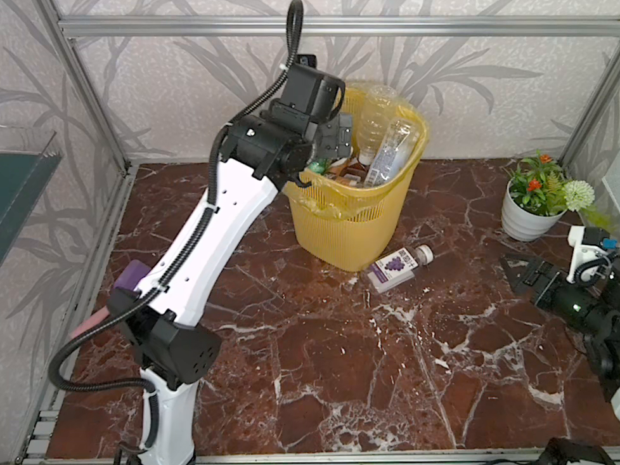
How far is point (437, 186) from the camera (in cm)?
118.3
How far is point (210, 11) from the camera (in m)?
0.956
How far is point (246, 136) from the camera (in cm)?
52.5
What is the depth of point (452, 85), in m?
1.101
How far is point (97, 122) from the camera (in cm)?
111.5
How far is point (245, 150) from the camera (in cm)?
52.4
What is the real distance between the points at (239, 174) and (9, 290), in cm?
61.0
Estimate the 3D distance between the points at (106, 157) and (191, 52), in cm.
38.7
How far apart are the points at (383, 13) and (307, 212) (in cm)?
44.8
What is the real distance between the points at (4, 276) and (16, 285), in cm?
3.4
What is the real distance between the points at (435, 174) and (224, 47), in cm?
60.4
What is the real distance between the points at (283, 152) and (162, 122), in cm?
75.1
